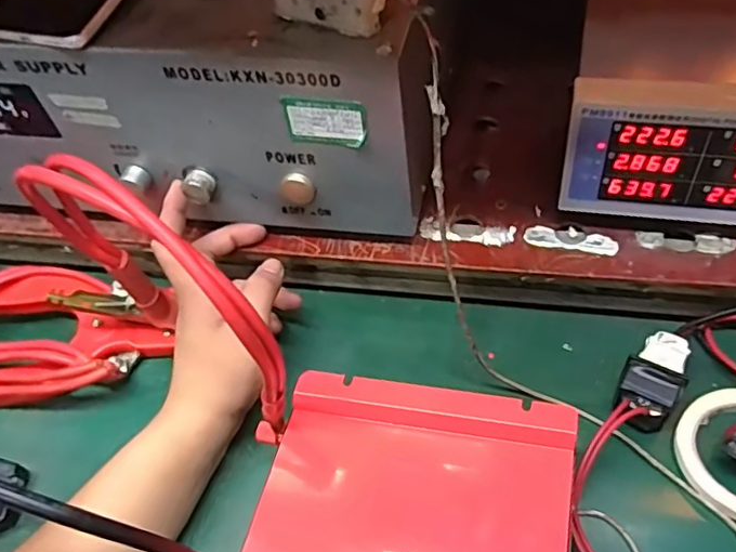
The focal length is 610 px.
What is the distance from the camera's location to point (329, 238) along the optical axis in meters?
0.468

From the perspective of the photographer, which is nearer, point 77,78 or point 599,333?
point 77,78

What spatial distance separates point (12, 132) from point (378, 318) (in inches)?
11.16

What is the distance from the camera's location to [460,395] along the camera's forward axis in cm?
35.2

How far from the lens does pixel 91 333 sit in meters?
0.482

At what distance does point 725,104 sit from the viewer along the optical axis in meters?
0.349

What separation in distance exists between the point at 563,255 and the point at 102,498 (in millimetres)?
331

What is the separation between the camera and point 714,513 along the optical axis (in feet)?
1.126

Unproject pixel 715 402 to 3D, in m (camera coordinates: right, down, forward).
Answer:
(0.235, 0.086, 0.384)

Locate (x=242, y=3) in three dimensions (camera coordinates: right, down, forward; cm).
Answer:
(-7.2, -16.1, 40.2)

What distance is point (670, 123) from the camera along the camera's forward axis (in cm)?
36.2

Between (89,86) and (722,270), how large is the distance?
1.384 ft

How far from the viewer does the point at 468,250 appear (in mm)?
444

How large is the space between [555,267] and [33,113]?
36.4 centimetres

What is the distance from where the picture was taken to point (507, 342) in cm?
45.8

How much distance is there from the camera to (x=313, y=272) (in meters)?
0.496

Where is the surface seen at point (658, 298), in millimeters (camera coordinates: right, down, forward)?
(211, 17, 424)

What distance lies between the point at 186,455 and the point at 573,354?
0.278m

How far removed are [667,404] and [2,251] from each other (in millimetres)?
540
